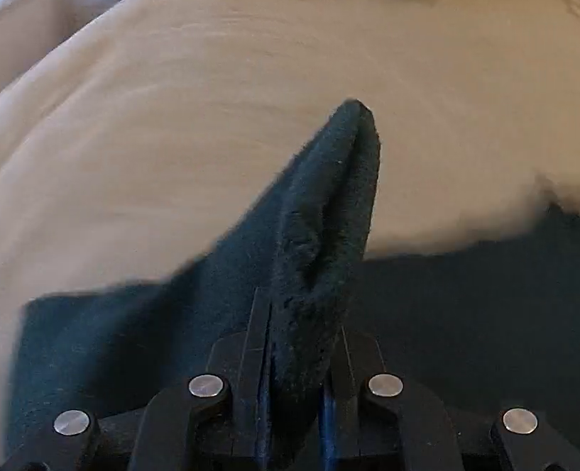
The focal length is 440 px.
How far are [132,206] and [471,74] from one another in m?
0.571

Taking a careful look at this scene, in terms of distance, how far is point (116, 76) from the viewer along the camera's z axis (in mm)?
576

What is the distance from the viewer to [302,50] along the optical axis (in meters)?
0.675

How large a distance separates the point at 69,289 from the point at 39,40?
1.637 m

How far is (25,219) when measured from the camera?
0.357m

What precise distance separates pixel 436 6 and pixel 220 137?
2.698 ft

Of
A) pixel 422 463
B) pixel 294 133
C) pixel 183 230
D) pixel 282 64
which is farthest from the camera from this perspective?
pixel 282 64

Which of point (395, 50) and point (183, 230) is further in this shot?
point (395, 50)

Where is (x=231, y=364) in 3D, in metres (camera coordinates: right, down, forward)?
(-0.012, 0.026, 0.086)

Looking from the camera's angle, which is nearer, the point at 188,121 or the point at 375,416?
the point at 375,416

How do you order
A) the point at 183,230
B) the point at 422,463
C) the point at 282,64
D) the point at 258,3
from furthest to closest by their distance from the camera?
1. the point at 258,3
2. the point at 282,64
3. the point at 183,230
4. the point at 422,463

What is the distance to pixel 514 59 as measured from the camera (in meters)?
0.733

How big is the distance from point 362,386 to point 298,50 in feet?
2.203

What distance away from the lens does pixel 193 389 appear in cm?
7.6

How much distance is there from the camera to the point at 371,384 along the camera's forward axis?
0.078 metres

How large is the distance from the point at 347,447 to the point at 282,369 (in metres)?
0.021

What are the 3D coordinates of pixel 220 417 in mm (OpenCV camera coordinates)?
(-12, 33, 74)

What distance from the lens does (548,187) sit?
1.423 feet

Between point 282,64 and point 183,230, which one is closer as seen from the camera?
point 183,230

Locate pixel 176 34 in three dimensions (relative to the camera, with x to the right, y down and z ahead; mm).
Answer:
(-203, -352, 709)

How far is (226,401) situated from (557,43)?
1110 mm

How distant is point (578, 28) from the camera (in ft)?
3.161

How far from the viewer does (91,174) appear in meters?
0.411
